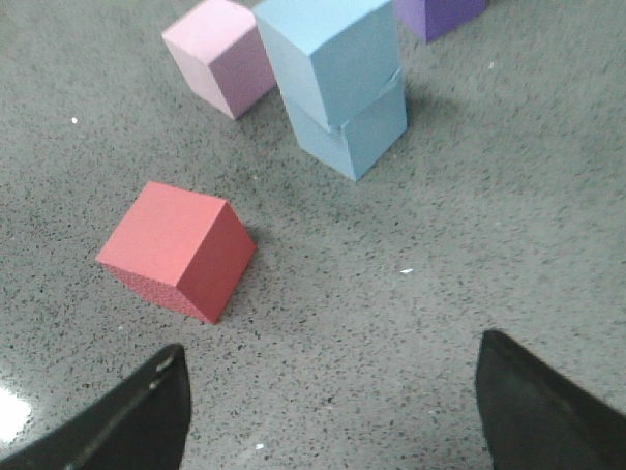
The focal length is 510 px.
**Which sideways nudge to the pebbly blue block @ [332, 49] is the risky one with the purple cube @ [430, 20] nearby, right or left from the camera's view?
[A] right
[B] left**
A

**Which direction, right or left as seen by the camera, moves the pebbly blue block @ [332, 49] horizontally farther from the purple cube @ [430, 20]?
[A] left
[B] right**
A

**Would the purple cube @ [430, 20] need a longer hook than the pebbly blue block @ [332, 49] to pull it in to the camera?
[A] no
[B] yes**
B

